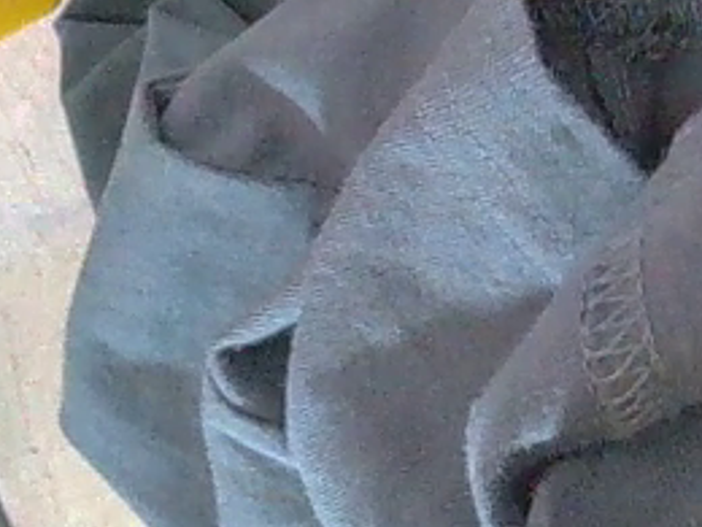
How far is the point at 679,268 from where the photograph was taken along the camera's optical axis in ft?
0.328

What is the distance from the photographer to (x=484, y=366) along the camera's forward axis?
137 mm

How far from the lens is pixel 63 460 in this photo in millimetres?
339

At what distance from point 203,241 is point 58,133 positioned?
166 mm

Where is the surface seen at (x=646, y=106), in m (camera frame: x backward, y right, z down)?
(-0.139, 0.040, -0.021)

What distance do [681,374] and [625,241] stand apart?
0.015 m

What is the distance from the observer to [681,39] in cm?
13.5

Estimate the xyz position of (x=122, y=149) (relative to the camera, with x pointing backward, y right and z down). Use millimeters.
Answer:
(-216, -44, -23)

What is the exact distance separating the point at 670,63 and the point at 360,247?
0.048 m

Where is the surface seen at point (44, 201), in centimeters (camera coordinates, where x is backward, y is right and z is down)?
(-35.9, -9.7, -2.0)

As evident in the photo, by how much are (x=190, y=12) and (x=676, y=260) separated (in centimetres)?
19.6

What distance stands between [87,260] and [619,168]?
0.137 metres

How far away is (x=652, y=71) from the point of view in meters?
0.138

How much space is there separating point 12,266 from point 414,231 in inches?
10.16

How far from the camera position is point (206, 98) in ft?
0.668

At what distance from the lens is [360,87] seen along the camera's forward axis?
0.599ft

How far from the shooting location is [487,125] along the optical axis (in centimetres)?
12.9

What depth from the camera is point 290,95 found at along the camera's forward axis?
0.634 feet
